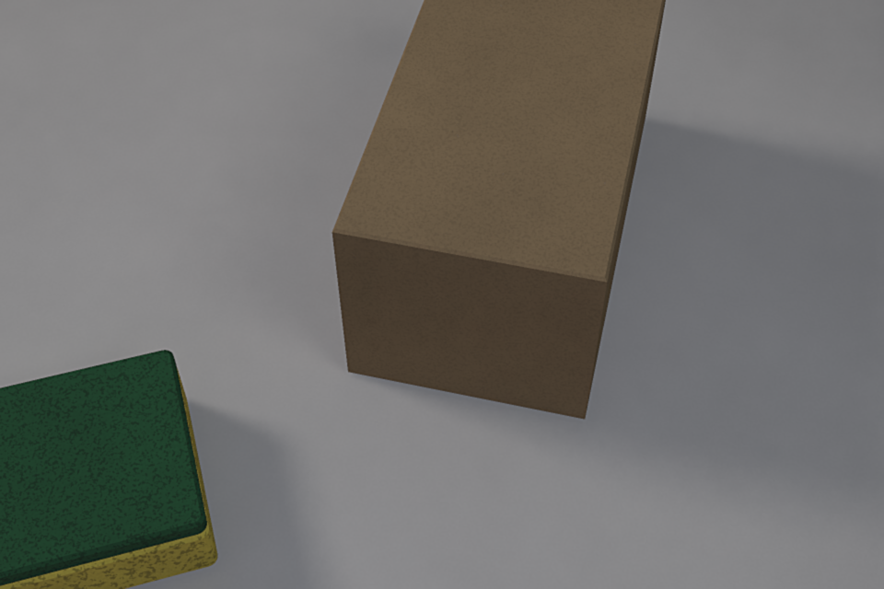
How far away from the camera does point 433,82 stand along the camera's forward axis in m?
0.364

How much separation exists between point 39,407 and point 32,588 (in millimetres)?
51

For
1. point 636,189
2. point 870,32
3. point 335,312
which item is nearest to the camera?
point 335,312

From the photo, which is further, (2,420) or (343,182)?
(343,182)

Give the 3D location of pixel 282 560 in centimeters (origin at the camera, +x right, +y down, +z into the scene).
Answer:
(-4.5, 7.5, 34.2)

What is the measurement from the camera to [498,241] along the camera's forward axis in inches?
12.80

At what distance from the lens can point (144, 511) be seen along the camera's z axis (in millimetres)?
322

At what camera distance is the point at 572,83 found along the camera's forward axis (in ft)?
1.193

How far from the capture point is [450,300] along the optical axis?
0.339 metres

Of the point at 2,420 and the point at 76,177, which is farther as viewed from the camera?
the point at 76,177

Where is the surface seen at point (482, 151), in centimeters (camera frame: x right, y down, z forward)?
(1.1, -4.1, 34.6)

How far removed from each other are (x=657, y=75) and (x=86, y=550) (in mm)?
276

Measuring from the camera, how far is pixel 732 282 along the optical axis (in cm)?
40.3

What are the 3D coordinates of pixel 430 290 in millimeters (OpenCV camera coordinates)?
(-3, -1, 338)

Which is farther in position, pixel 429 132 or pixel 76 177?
pixel 76 177

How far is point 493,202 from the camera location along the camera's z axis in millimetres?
334

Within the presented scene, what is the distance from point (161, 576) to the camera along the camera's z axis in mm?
335

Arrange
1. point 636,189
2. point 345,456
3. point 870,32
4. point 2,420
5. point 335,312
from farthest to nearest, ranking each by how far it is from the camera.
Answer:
point 870,32, point 636,189, point 335,312, point 345,456, point 2,420

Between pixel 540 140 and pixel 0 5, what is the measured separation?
26.3 cm

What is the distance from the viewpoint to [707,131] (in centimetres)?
44.7

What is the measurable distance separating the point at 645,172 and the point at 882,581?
0.164 meters

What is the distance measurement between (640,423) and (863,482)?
0.066 metres

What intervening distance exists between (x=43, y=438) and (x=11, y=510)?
23 millimetres
